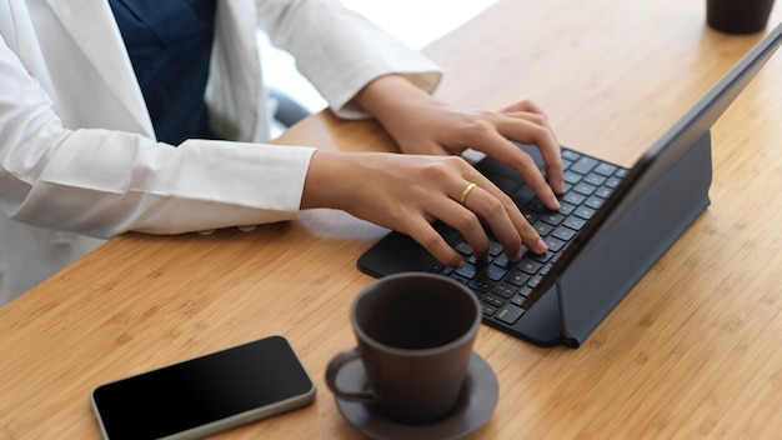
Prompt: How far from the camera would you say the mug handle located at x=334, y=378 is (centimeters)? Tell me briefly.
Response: Roughly 92.8cm.

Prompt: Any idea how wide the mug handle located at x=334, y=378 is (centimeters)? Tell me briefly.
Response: My estimate is 2.8cm.

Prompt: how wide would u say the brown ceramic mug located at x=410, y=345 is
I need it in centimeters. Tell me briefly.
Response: Probably around 8.4cm.

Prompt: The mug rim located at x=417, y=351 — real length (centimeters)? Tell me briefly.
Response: Somewhere around 8.6cm.

